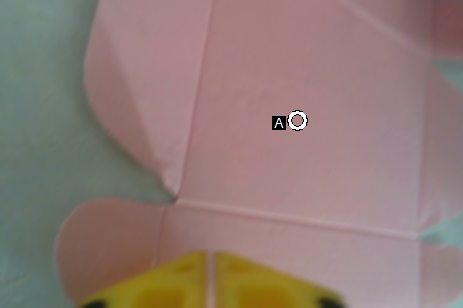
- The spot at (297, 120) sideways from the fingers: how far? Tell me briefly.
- 3.6cm right, approximately.
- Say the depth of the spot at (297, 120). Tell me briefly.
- 12.4cm from the camera.
